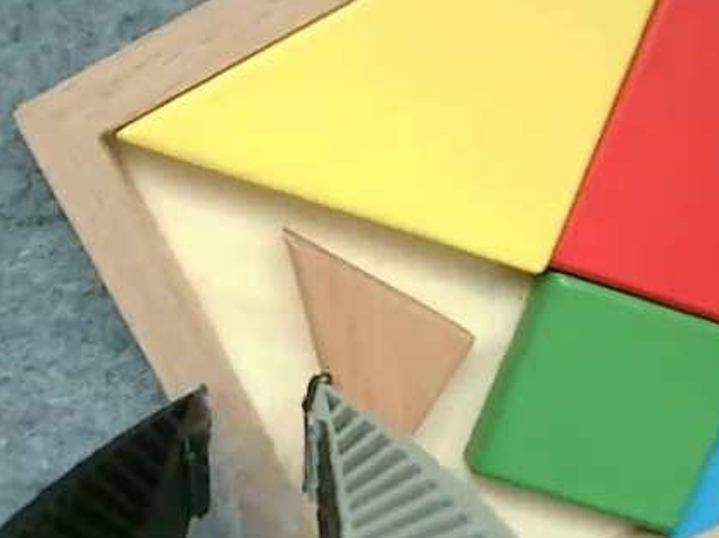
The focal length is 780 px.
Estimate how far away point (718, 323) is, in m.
0.123
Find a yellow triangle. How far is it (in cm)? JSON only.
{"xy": [454, 76], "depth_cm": 11.4}
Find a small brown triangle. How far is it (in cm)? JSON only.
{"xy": [376, 335], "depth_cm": 12.6}
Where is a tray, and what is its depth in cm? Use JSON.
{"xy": [83, 180], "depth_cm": 11.9}
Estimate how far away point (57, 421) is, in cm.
13.8
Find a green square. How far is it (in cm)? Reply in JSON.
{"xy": [607, 394], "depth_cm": 12.4}
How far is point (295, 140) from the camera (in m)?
0.117
